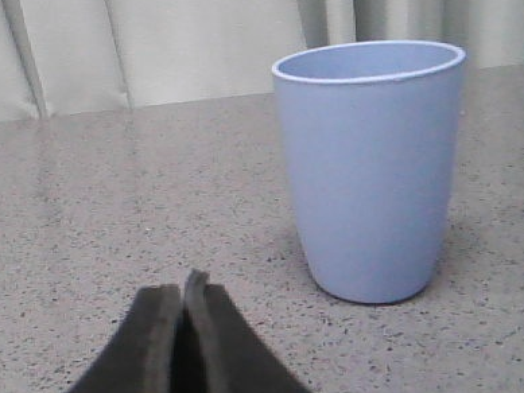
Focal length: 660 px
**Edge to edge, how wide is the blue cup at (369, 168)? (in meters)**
~0.068 m.

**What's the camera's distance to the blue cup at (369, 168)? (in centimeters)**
~26.1 cm.

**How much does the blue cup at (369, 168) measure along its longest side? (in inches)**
~4.8 in.

